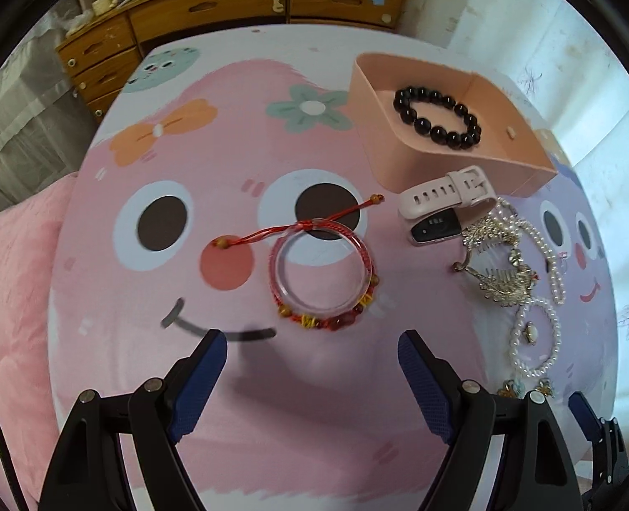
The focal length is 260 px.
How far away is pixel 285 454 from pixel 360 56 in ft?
0.945

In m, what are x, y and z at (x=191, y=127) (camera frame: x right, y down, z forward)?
(-0.103, -0.110, 0.181)

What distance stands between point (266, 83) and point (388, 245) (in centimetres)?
19.2

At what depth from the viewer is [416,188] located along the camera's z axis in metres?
0.120

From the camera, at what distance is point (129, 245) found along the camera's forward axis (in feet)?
0.471

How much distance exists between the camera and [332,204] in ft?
0.536

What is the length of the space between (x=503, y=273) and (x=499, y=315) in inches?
1.22

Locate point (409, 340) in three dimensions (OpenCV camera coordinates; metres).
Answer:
(0.041, 0.036, 0.100)

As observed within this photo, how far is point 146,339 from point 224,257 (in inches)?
2.85

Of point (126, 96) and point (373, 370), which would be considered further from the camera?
point (126, 96)

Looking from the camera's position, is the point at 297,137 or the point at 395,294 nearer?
the point at 395,294

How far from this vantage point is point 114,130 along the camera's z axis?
0.180 meters

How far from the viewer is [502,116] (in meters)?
0.189

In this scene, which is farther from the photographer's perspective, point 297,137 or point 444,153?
point 297,137

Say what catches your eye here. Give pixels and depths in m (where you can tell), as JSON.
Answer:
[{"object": "pink watch", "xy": [443, 208]}, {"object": "black bead bracelet", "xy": [438, 111]}, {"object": "pearl bracelet", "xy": [536, 341]}, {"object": "clear bangle", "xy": [323, 270]}, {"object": "pink open box", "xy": [394, 150], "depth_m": 0.138}, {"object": "pink blanket", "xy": [15, 275]}]

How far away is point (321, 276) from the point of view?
0.482 ft

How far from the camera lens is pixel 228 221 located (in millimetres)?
154

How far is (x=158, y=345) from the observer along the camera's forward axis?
125 millimetres
